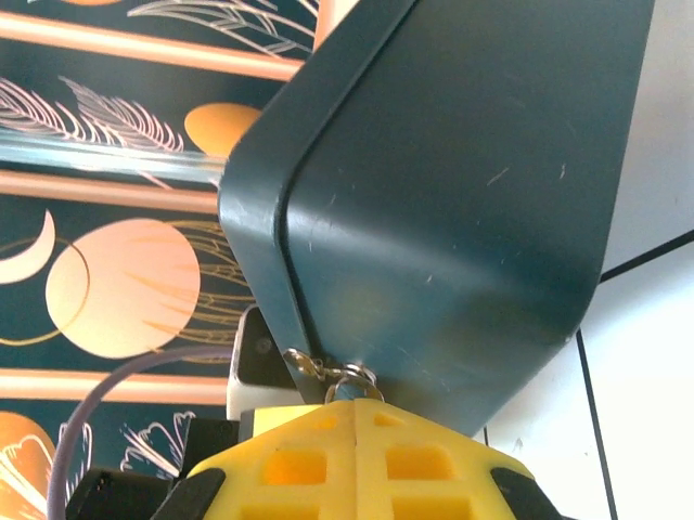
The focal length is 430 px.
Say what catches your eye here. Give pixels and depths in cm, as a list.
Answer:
- dark box (457, 195): 7.9 cm
- padlock (349, 381): 11.0 cm

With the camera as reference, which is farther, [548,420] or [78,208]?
[78,208]

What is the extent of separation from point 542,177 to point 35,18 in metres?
0.725

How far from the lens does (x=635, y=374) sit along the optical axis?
0.540 ft

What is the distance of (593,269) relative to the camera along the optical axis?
77 millimetres

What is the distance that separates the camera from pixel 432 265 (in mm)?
76

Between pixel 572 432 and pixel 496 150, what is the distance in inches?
6.60

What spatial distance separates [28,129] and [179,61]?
0.357 meters

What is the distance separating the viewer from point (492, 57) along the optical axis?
0.317 ft

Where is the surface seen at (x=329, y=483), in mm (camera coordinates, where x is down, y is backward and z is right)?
(31, -60, -2)

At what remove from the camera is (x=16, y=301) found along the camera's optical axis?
702mm

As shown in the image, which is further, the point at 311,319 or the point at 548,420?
the point at 548,420

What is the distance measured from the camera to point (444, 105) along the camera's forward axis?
88 mm

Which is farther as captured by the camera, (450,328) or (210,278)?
(210,278)

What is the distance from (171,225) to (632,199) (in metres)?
0.770

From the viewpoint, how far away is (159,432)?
0.672 meters

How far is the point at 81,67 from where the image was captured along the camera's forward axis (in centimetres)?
63.4

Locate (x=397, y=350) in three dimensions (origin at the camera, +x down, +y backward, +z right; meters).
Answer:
(0.019, -0.096, 0.011)
